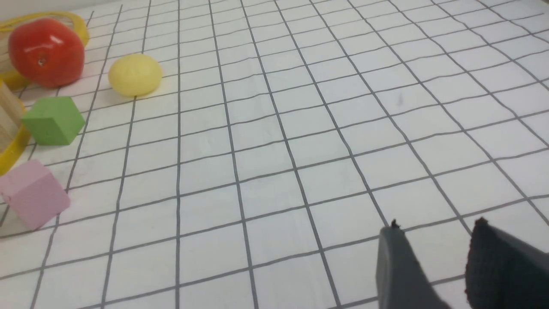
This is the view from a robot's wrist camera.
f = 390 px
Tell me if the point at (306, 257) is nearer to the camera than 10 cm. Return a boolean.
false
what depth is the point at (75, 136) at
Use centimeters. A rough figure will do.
40 cm
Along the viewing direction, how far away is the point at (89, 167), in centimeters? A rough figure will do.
36 cm
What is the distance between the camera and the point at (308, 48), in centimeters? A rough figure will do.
47 cm
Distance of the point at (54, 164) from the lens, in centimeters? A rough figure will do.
37 cm
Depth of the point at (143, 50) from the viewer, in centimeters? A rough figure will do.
53 cm
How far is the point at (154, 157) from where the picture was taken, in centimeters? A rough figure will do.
36 cm
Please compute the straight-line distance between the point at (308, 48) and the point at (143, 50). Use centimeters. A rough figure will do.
22 cm
